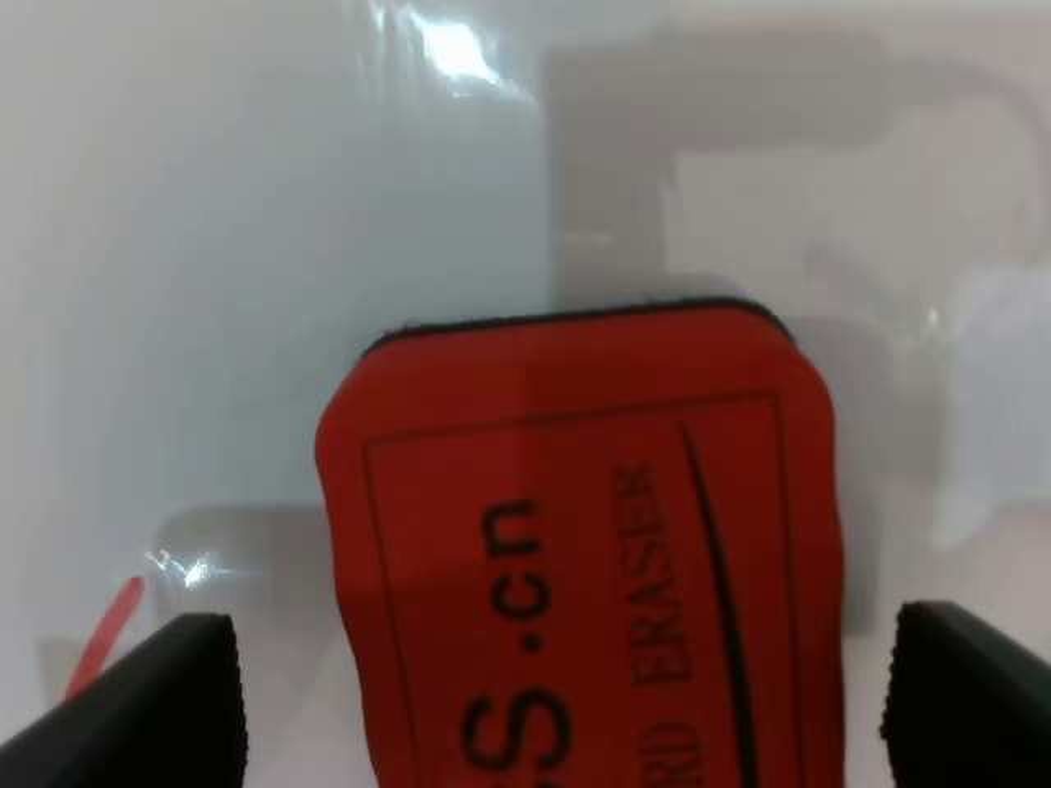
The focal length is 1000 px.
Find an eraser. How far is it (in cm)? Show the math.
Pixel: (575, 558)
Opposite edges: (332, 545), (841, 545)
Size in pixels = 841 - 332 = 509 px
Physical size ≈ 5.6 cm
Depth = focal length · physical size / size in pixels = 1000 · 5.6 / 509 = 11.0 cm
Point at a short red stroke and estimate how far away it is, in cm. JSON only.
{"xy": [100, 639], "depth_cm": 13.7}
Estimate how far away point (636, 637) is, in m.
0.11
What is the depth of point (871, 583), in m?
0.13
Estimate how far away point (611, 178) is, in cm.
11.7
